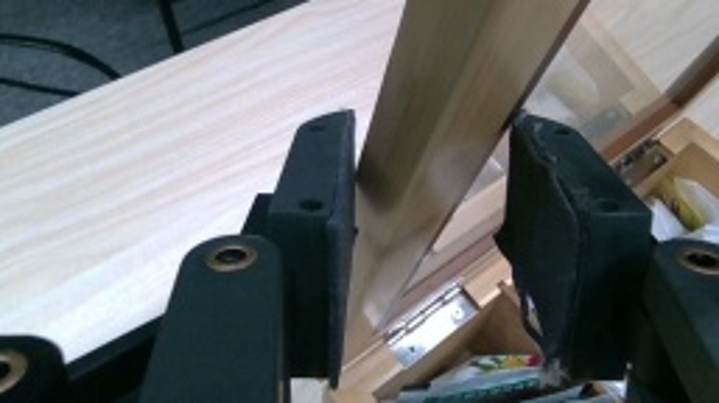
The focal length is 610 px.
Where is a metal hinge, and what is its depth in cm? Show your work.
Position in the image: (429, 323)
Opposite edges: (395, 351), (465, 296)
Size in the image = sqrt((465 - 395)^2 + (351 - 296)^2) = 89 px
Real size ≈ 3.5 cm
Depth = focal length * real size / size in the image = 610 * 3.5 / 89 = 24.0 cm
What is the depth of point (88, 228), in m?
0.325
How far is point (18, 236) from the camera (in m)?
0.318
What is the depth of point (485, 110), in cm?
9.1
